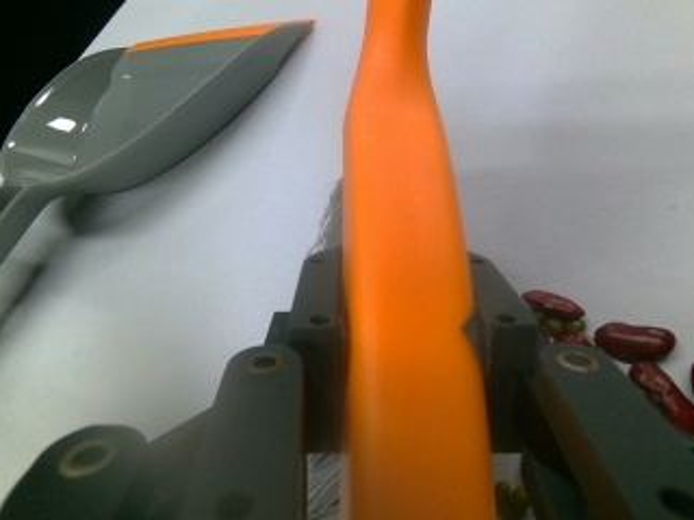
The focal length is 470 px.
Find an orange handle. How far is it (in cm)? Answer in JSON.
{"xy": [415, 421], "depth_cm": 7.0}
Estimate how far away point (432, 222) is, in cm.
8.8
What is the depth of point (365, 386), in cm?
7.5
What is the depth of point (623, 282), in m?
0.118
